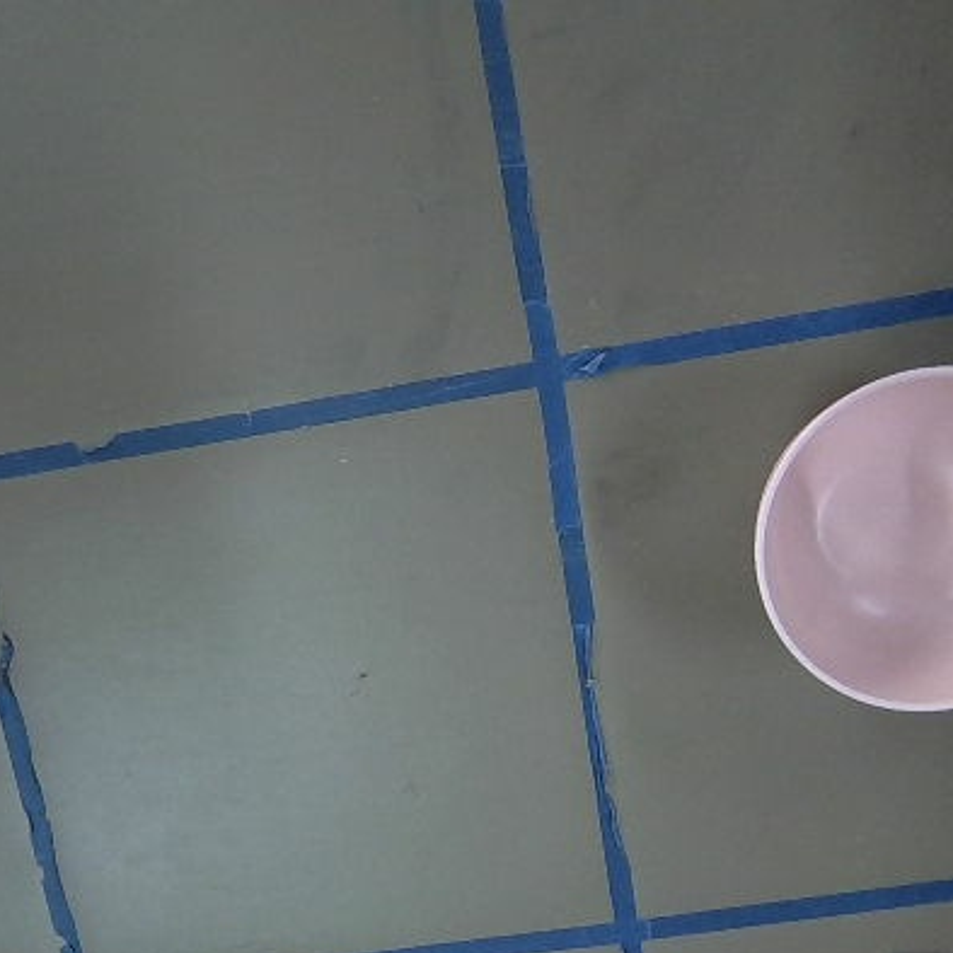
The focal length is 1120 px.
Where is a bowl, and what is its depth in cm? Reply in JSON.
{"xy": [937, 513], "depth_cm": 42.6}
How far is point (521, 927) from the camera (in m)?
0.482
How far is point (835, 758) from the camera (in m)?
0.459
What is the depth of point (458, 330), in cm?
42.9
